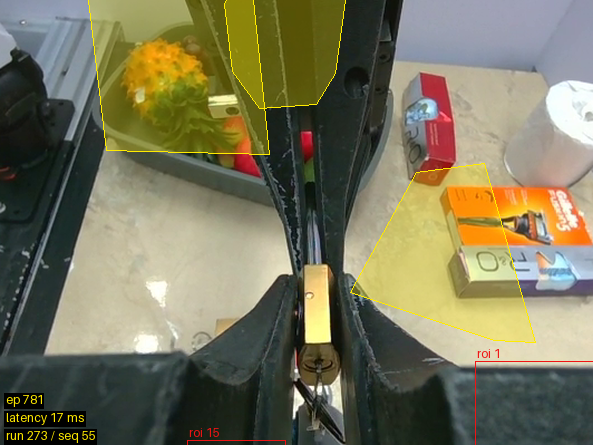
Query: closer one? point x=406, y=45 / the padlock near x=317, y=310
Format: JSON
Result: {"value": "padlock near x=317, y=310"}
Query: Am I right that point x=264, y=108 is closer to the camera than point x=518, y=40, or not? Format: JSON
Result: {"value": true}
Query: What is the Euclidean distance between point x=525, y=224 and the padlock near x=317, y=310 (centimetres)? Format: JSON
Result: {"value_cm": 50.4}
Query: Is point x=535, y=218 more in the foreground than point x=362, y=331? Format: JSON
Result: {"value": false}
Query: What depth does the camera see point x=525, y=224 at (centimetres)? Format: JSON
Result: {"value_cm": 53.8}
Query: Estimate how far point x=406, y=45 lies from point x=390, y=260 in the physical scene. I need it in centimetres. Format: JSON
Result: {"value_cm": 43.2}
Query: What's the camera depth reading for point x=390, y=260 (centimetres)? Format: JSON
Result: {"value_cm": 51.9}
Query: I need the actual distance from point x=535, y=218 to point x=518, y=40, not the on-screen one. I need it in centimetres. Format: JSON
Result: {"value_cm": 38.7}
